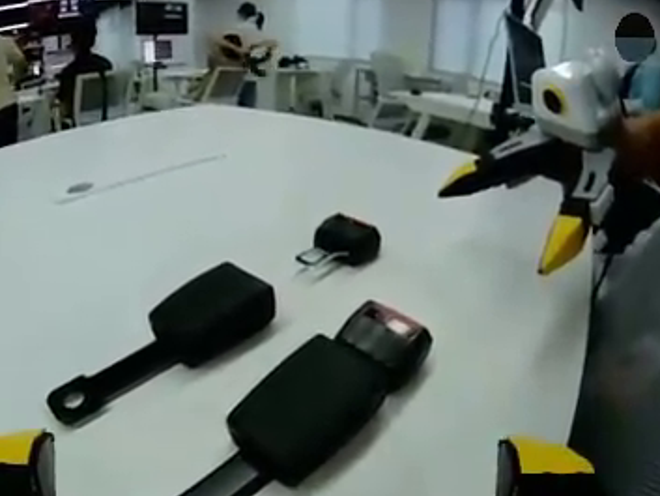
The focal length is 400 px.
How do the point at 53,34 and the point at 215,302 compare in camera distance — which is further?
the point at 53,34

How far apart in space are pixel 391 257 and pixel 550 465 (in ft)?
0.975

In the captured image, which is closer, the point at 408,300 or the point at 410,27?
the point at 408,300

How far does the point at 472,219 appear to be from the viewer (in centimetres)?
47.4

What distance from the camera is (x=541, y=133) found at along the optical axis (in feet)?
1.113

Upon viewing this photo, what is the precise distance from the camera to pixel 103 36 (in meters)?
4.907

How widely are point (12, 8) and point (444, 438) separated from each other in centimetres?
697.9

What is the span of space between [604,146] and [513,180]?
3.92 inches

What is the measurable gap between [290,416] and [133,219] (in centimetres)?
31.9

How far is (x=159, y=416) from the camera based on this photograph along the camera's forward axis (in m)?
0.191

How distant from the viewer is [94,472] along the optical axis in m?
0.150

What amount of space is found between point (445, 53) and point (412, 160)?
3974 mm

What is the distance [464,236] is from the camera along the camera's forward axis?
0.429 metres

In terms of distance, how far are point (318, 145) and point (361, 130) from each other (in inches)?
7.55

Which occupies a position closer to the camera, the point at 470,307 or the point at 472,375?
the point at 472,375

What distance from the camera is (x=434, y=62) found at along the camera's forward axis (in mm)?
4036

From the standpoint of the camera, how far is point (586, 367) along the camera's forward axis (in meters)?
0.272

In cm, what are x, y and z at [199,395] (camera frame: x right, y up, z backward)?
(-7.3, -8.6, -20.9)

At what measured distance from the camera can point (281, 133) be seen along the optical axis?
80.7 cm

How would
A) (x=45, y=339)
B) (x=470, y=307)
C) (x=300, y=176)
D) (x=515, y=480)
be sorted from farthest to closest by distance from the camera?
(x=300, y=176), (x=470, y=307), (x=45, y=339), (x=515, y=480)

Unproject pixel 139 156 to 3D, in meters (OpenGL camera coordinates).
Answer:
(-0.326, 0.161, -0.616)

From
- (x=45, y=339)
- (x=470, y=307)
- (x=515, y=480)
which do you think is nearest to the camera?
(x=515, y=480)

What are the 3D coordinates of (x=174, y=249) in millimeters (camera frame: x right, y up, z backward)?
(-144, -2, -350)
